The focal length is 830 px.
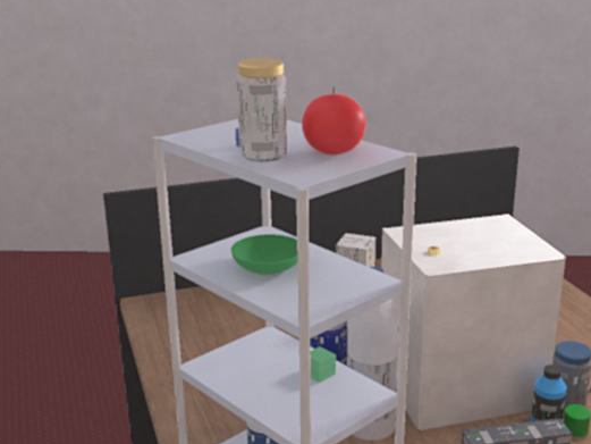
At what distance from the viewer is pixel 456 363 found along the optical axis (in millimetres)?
1440

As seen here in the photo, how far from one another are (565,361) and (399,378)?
0.449 m

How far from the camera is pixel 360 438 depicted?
1.454 m

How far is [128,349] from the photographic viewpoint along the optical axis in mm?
2034

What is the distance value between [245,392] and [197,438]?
0.279m

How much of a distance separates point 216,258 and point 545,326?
0.620m

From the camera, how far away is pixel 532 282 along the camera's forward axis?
141.6cm

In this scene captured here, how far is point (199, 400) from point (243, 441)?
17.9 centimetres

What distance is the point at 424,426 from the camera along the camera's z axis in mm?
1473

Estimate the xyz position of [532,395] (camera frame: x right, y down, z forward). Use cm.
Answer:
(43.9, 32.1, 151.0)

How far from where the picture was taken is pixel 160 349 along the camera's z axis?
5.765 feet

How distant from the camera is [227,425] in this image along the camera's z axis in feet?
4.921

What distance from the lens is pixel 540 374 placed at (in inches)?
58.89

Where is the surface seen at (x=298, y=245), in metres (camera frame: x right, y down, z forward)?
(0.004, 0.029, 0.984)

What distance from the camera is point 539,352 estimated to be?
1.477 meters

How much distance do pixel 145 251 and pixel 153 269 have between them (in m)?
0.052

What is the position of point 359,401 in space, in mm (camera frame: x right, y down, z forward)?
(94, 264, 1209)
